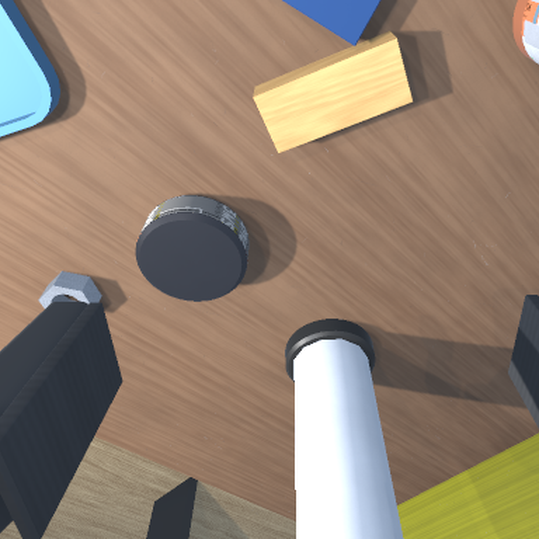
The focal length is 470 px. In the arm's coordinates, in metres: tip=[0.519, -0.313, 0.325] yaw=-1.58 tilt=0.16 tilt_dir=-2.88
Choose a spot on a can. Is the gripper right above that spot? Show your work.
Can: pixel (193, 249)
Where the gripper would land: (292, 30)
Offset right in the picture ≈ -0.083 m
Offset up in the picture ≈ -0.143 m
Picture right, in the arm's axes = (cos(yaw), sin(yaw)) = (cos(-1.58), sin(-1.58)) = (-0.009, -1.000)
Picture up, in the arm's axes = (-sin(yaw), cos(yaw)) = (1.000, -0.009)
Move = offset right · picture right + offset up · picture up = -0.083 · (-0.009, -1.000) + (-0.143) · (1.000, -0.009) = (-0.142, 0.084) m
New position = tip + move = (0.519, -0.313) + (-0.142, 0.084) = (0.377, -0.229) m
Distance to move = √((-0.142)² + 0.084²) = 0.165 m
Lined up (within 0.02 m)? 0.165 ≥ 0.02, so no
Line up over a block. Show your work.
Block: pixel (334, 93)
Where the gripper would land: (292, 30)
Offset right in the picture ≈ 0.025 m
Offset up in the picture ≈ -0.034 m
Picture right, in the arm's axes = (cos(yaw), sin(yaw)) = (cos(-1.58), sin(-1.58)) = (-0.009, -1.000)
Picture up, in the arm's axes = (-sin(yaw), cos(yaw)) = (1.000, -0.009)
Move = offset right · picture right + offset up · picture up = 0.025 · (-0.009, -1.000) + (-0.034) · (1.000, -0.009) = (-0.034, -0.025) m
New position = tip + move = (0.519, -0.313) + (-0.034, -0.025) = (0.485, -0.338) m
Distance to move = √((-0.034)² + (-0.025)²) = 0.042 m
Lined up before moving (within 0.02 m)? 0.042 ≥ 0.02, so no
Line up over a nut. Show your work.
Nut: pixel (72, 287)
Where the gripper would land: (292, 30)
Offset right in the picture ≈ -0.192 m
Offset up in the picture ≈ -0.187 m
Picture right, in the arm's axes = (cos(yaw), sin(yaw)) = (cos(-1.58), sin(-1.58)) = (-0.009, -1.000)
Picture up, in the arm's axes = (-sin(yaw), cos(yaw)) = (1.000, -0.009)
Move = offset right · picture right + offset up · picture up = -0.192 · (-0.009, -1.000) + (-0.187) · (1.000, -0.009) = (-0.185, 0.194) m
New position = tip + move = (0.519, -0.313) + (-0.185, 0.194) = (0.334, -0.119) m
Distance to move = √((-0.185)² + 0.194²) = 0.268 m
Lined up before moving (within 0.02 m)? 0.268 ≥ 0.02, so no
